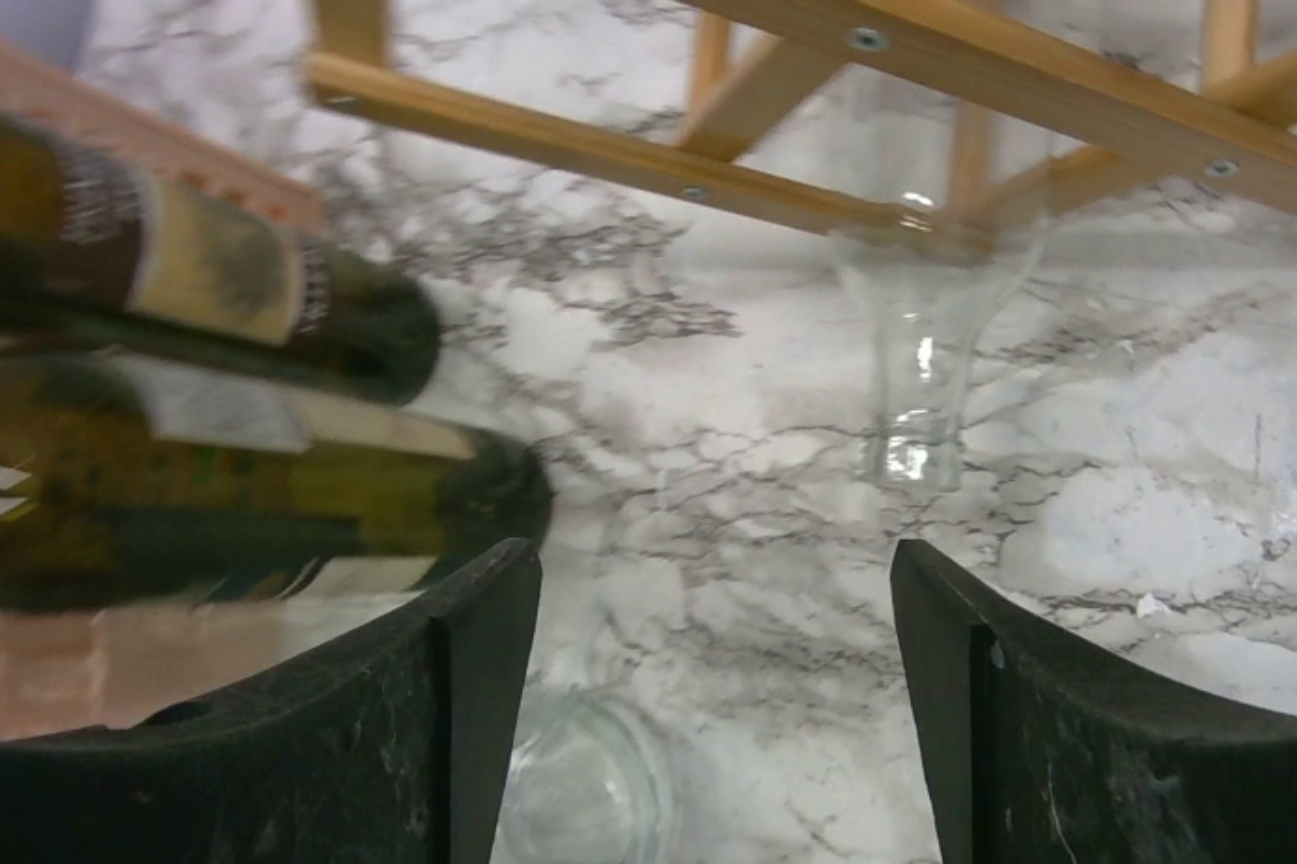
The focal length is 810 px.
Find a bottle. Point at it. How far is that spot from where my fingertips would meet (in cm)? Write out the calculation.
Where the fingertips would meet: pixel (718, 556), depth ~ 14.9 cm
Bottle: pixel (163, 480), depth ~ 21.3 cm
Ahead = object depth - fingertip depth = 21.3 - 14.9 = 6.4 cm
Right of the fingertips ~ -15.0 cm
Down from the fingertips ~ -1.2 cm
Total distance = sqrt(ahead**2 + right**2 + down**2) = sqrt(6.4**2 + (-15.0)**2 + (-1.2)**2) = 16.4 cm
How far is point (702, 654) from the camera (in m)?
0.337
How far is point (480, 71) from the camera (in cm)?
41.8
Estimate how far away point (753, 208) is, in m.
0.271
